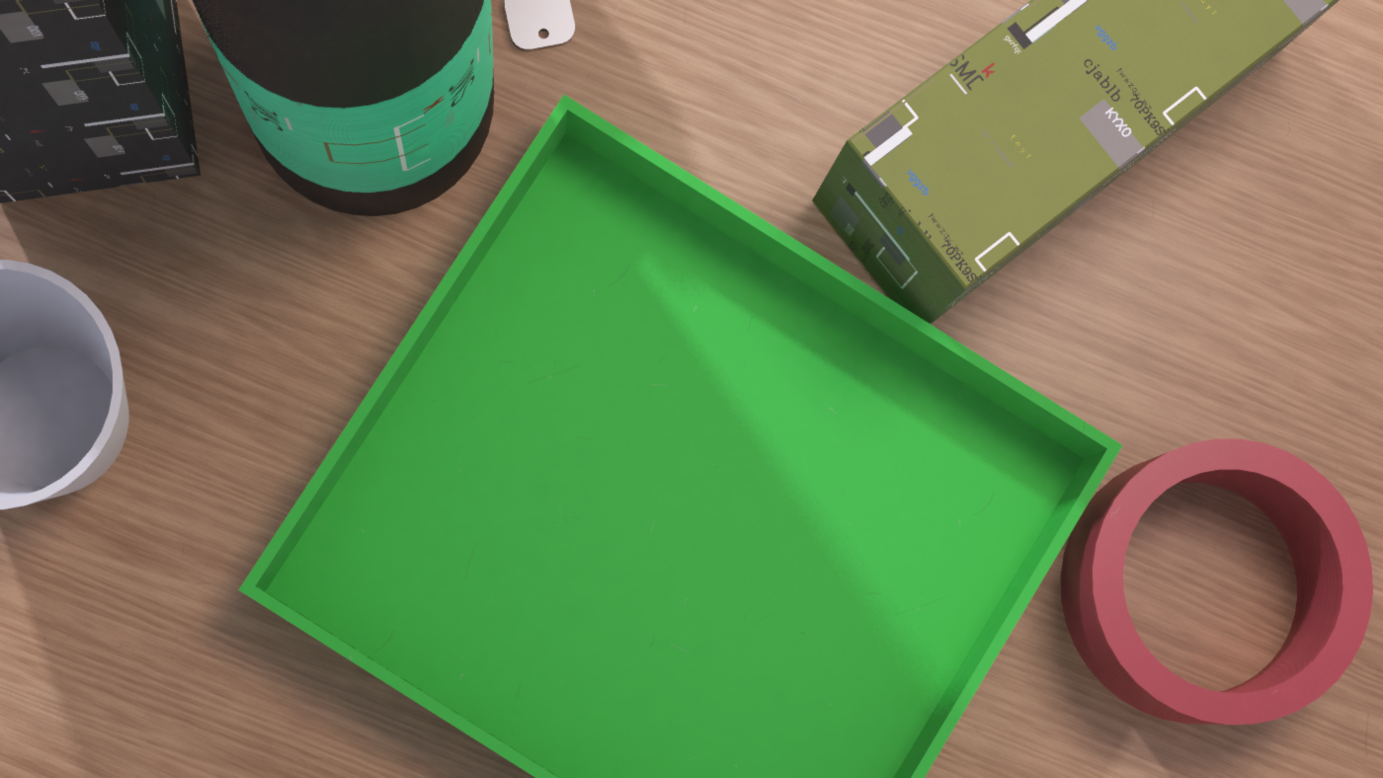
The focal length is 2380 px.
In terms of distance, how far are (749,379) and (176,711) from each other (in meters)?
0.231

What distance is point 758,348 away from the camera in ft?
2.792

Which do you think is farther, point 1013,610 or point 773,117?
point 773,117

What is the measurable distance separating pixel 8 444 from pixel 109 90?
16.2cm

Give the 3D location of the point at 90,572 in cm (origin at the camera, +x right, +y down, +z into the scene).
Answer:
(-20.9, 6.4, 82.6)

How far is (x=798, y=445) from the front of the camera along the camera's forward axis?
0.847 m

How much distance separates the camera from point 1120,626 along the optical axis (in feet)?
2.629

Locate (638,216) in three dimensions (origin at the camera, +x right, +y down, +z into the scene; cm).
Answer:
(-1.9, -6.2, 85.4)

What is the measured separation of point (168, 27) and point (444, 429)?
0.168m

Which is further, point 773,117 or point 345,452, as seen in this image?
point 773,117

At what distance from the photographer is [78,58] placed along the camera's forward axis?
687 millimetres

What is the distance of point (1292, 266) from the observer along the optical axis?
0.872 m

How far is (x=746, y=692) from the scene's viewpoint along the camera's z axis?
2.737 feet

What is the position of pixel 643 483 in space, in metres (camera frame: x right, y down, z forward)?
(-0.017, 0.033, 0.841)

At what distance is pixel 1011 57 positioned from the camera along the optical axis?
2.550 ft

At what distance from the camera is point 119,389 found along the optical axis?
74.9 centimetres

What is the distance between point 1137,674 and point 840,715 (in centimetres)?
10.6

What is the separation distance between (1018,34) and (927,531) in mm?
182

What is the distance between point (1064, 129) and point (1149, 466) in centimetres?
12.1

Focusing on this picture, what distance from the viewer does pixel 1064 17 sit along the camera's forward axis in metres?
0.781
